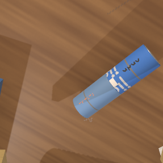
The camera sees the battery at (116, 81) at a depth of 13.0 cm.
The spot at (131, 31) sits 13.4 cm from the camera.
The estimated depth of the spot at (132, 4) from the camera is 12.9 cm.
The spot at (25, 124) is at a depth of 16.2 cm.
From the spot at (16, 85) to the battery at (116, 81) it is 6.3 cm.
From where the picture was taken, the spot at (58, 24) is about 13.7 cm away.
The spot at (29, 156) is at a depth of 17.1 cm.
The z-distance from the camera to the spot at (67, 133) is 16.1 cm.
